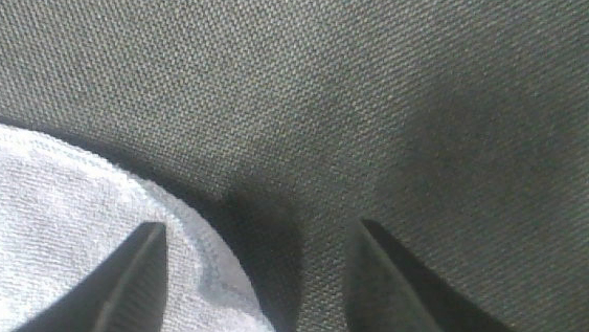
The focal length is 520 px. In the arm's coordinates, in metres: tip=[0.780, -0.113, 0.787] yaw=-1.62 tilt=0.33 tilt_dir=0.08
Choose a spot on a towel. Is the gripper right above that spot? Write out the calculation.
Towel: pixel (25, 236)
Spot straight below the gripper: (257, 223)
Error right in the picture ≈ -0.076 m
Error up in the picture ≈ -0.008 m
Picture right, in the arm's axes = (cos(yaw), sin(yaw)) = (cos(-1.62), sin(-1.62)) = (-0.049, -0.999)
Picture up, in the arm's axes = (-sin(yaw), cos(yaw)) = (0.999, -0.049)
Move = error right * picture right + error up * picture up = -0.076 * (-0.049, -0.999) + (-0.008) * (0.999, -0.049) = (-0.004, 0.076) m
Target = tip + move = (0.780, -0.113) + (-0.004, 0.076) = (0.776, -0.037) m
Length of the move = sqrt((-0.004)^2 + 0.076^2) = 0.076 m
Lined up (within 0.02 m)? 0.076 >= 0.02, so no
